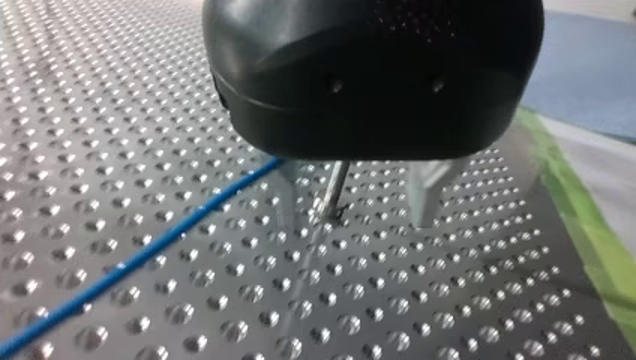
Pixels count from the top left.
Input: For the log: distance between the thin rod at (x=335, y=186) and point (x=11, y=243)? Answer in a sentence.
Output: The distance from the thin rod at (x=335, y=186) to point (x=11, y=243) is 14.2 cm.
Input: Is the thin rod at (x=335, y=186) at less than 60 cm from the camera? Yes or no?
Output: Yes
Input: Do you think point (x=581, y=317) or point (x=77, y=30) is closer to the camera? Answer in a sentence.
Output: Of the two, point (x=581, y=317) and point (x=77, y=30), the one nearest the camera is point (x=581, y=317).
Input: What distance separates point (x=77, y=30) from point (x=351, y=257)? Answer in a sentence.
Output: In the real scene, point (x=77, y=30) and point (x=351, y=257) are separated by 33.4 cm, point to point.
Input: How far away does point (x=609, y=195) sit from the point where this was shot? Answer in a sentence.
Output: Along the camera's viewing axis, point (x=609, y=195) is 40.3 cm out.
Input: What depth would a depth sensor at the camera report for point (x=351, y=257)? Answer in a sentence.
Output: From where the picture was taken, point (x=351, y=257) is about 21.6 cm away.
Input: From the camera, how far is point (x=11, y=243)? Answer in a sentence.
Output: Point (x=11, y=243) is at a depth of 16.7 cm.
